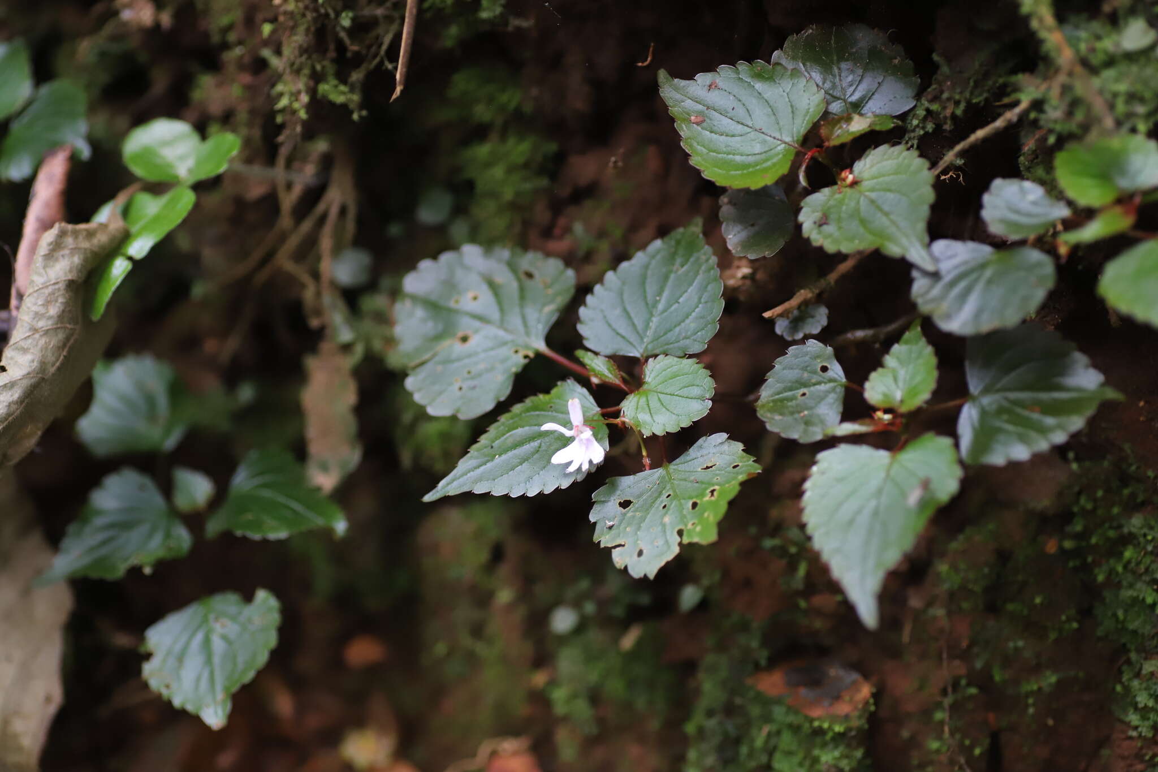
distance the point at (32, 340) to the green serrated leaf @ (876, 510) = 7 inches.
the point at (981, 423)-the plant stem @ (817, 286) closer to camera = The point at (981, 423).
camera-to-green serrated leaf @ (876, 510) distance = 7 inches.
measured depth of the small white flower = 8 inches.
proximity winner the point at (210, 367) vs the point at (721, 357) = The point at (721, 357).
the point at (32, 340) depth from viewpoint = 9 inches.
straight-line distance the plant stem @ (817, 286) to the point at (210, 367) = 8 inches.
